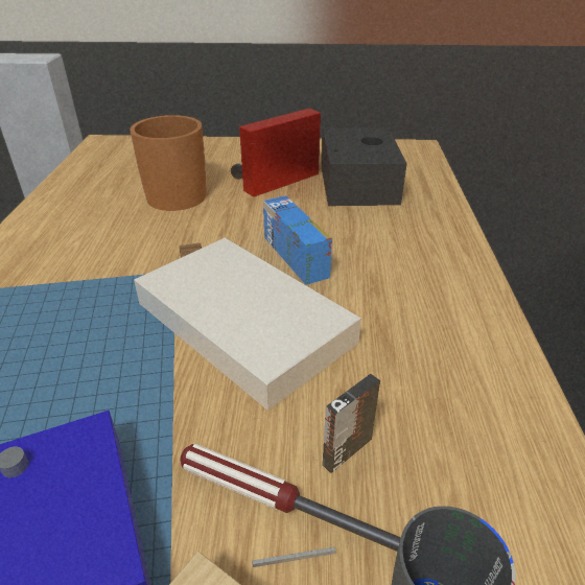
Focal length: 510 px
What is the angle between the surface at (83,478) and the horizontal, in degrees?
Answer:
about 0°
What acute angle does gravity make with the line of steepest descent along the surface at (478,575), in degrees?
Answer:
about 2°
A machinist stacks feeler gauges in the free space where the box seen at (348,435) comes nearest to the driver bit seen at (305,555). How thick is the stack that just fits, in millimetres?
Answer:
about 47 mm
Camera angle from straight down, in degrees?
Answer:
about 53°
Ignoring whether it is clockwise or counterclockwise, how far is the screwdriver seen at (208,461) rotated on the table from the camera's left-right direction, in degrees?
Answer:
about 24°
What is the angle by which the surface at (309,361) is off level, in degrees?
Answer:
about 89°
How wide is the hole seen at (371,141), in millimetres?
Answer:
about 27 mm
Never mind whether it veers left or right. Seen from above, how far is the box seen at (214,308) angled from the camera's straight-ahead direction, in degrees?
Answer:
about 45°
